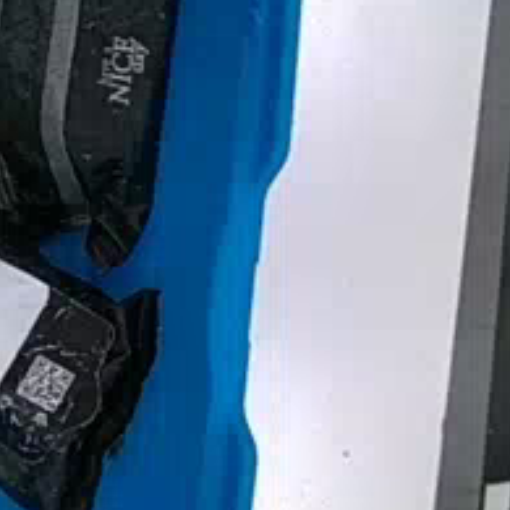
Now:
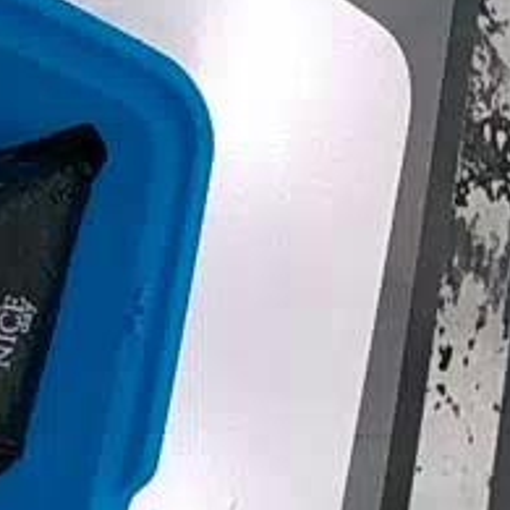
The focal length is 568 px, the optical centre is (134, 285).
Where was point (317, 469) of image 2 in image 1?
[434, 247]
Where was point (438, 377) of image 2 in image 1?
out of view
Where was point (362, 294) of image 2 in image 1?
[466, 71]
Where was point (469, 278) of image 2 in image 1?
out of view
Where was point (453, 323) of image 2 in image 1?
out of view
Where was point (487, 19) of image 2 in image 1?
out of view
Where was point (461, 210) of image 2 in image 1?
out of view
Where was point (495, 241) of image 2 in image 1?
out of view
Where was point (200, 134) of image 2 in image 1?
out of view
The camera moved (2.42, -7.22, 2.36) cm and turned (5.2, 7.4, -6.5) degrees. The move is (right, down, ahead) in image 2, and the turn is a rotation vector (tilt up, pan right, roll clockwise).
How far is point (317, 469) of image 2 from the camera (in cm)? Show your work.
Match in image 1: (434, 247)
Lens distortion: small
Corrected for the turn = (434, 247) rotated by (-5.2, -7.4, 6.5) degrees = (345, 328)
Parallax in y = 328 - 469 = -141 px
Pixels from centre = 328 - 285 = 43 px
Depth = (focal length * move down - pixels from centre * move ahead) / parallax = (568 * (-7.22) - 43 * 2.36) / (-141) = (-4100.96 - 101.48) / (-141) = -4202.44 / (-141) = 29.8 cm
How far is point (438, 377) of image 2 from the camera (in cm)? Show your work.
Match in image 1: out of view, so can't triangulate
Estimated depth ≈ 160.1 cm
